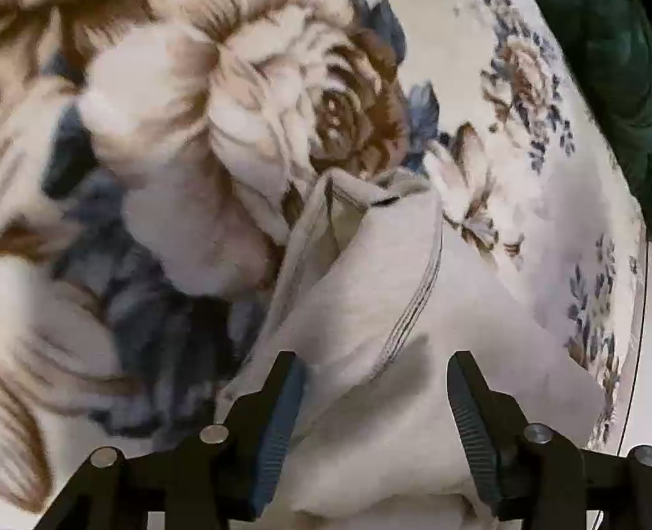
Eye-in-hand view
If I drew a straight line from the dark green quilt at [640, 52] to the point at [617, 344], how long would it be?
Approx. 0.458 metres.
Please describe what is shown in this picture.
Two black gripper jaws are positioned over a piece of plain, pale cloth with a stitched seam, which rests on a larger fabric printed with flowers, while some dark green material is visible in the upper right corner.
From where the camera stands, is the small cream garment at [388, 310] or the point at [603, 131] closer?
The small cream garment at [388, 310].
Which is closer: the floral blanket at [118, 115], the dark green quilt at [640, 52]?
The floral blanket.
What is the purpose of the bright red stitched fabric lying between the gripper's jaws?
The fabric is cream, not red; its purpose is unclear.
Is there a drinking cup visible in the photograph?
No, there is no drinking cup visible.
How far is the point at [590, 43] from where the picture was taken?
Approx. 0.359 metres.
